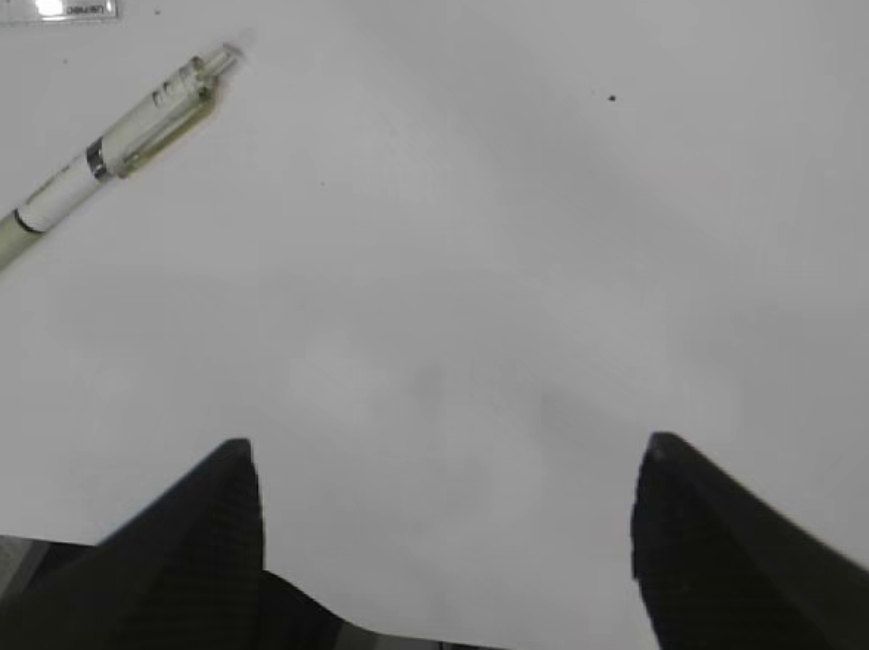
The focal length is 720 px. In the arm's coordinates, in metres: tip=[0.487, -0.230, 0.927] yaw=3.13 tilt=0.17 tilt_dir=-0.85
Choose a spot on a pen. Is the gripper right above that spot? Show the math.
Pen: pixel (183, 98)
Going straight down, the gripper lands at: (479, 261)
Offset right in the image ≈ -0.098 m
Offset up in the image ≈ 0.054 m
Image right, in the arm's axes = (cos(yaw), sin(yaw)) = (cos(3.13), sin(3.13)) = (-1.000, 0.012)
Image up, in the arm's axes = (-sin(yaw), cos(yaw)) = (-0.012, -1.000)
Move = offset right × image right + offset up × image up = -0.098 × (-1.000, 0.012) + 0.054 × (-0.012, -1.000) = (0.097, -0.055) m
Goal = tip + move = (0.487, -0.230) + (0.097, -0.055) = (0.584, -0.285) m
Length of the move = √(0.097² + (-0.055)²) = 0.112 m
Lined up (within 0.02 m)? 0.112 ≥ 0.02, so no
